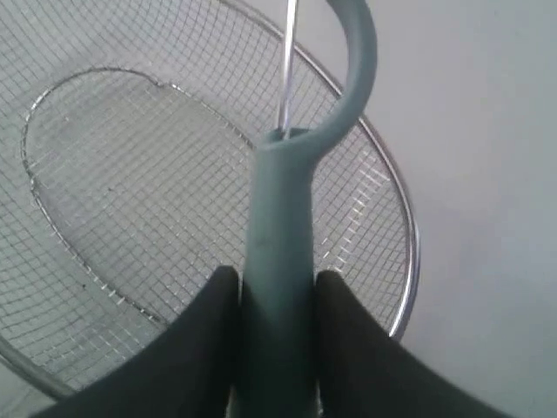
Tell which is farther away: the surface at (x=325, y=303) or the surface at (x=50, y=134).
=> The surface at (x=50, y=134).
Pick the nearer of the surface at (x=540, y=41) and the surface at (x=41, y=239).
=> The surface at (x=41, y=239).
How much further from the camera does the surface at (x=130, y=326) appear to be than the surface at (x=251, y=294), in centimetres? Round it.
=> About 15 centimeters.
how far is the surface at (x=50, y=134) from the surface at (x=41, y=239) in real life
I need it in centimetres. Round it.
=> About 7 centimeters.
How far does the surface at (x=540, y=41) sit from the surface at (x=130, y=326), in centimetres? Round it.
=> About 39 centimeters.
